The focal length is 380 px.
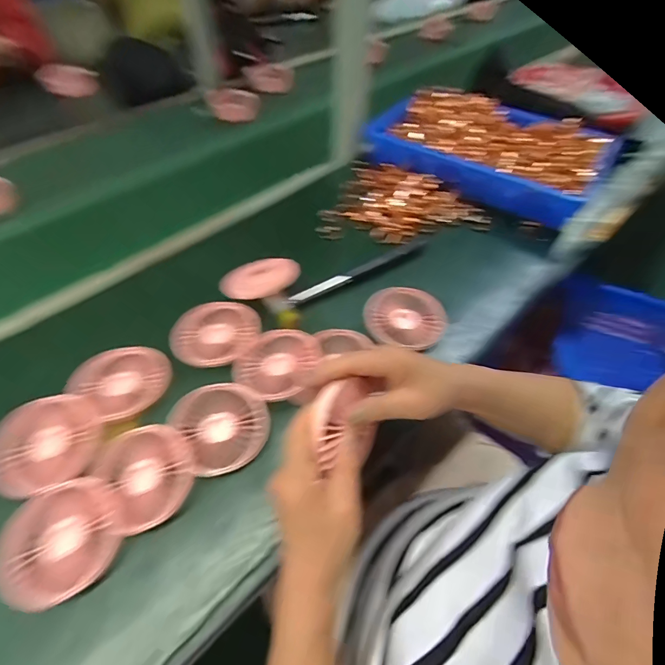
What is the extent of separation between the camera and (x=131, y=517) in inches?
12.76

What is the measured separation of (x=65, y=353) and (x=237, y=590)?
399 millimetres

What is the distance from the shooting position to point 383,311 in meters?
0.47

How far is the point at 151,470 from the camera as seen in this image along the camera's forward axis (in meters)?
0.34

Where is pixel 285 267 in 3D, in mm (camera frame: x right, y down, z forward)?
(-59, -82, 479)

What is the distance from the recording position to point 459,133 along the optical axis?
680 mm

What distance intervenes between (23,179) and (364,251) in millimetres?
753

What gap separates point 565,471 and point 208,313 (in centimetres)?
38.9

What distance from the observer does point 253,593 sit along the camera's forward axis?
31.1 centimetres

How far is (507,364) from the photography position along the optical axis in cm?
87.4

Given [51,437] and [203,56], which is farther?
[203,56]

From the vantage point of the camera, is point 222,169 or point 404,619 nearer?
point 404,619

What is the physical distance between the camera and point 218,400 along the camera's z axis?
0.39 meters

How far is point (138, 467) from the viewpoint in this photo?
343 mm

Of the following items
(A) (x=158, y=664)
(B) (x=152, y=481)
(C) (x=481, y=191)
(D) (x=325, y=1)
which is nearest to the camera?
(A) (x=158, y=664)

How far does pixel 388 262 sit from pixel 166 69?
68.9 centimetres

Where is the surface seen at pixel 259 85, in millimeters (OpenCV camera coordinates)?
(-174, -589, 903)

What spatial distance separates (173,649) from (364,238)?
0.50 metres

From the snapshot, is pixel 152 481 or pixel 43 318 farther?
pixel 43 318

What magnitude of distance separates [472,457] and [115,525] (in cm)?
48.3

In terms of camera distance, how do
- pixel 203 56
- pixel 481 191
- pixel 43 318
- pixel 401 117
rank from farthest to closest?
1. pixel 203 56
2. pixel 401 117
3. pixel 481 191
4. pixel 43 318

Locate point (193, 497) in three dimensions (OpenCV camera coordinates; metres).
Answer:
(-0.125, 0.148, 0.340)

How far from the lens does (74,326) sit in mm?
521
